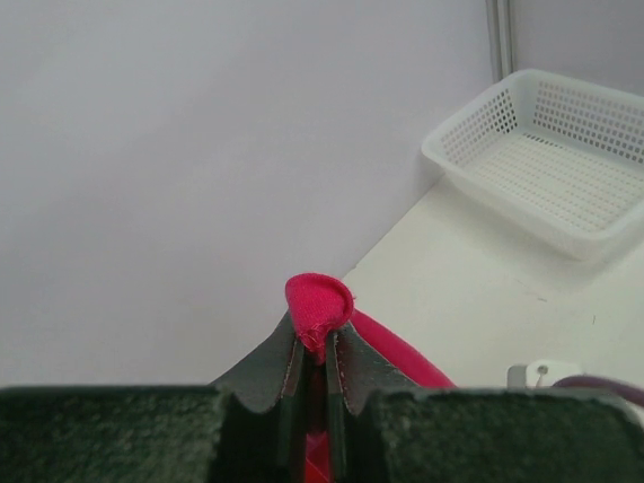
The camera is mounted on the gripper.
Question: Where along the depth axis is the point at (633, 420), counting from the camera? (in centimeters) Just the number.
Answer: 3.2

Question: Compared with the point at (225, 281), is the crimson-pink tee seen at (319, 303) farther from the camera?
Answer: No

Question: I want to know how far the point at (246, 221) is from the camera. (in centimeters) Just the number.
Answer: 59.8

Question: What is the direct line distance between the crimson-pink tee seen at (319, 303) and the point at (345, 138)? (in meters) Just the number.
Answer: 0.560

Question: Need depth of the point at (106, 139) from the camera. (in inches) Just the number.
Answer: 17.7

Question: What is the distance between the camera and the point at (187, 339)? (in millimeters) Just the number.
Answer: 613

